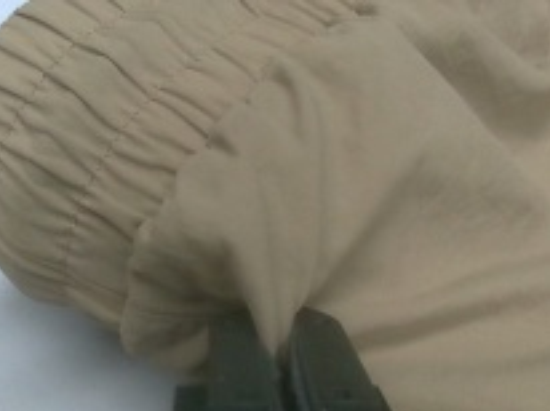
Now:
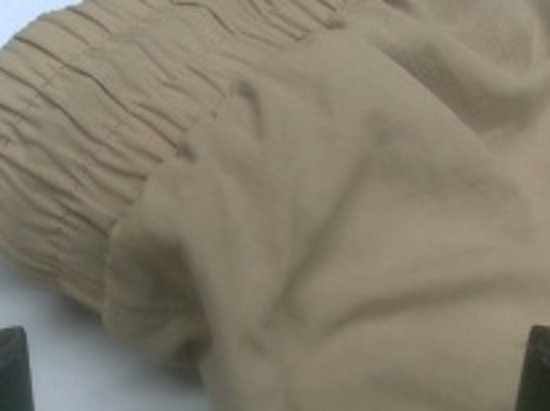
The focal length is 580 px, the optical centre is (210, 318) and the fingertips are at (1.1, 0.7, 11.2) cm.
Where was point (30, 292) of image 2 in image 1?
[42, 326]
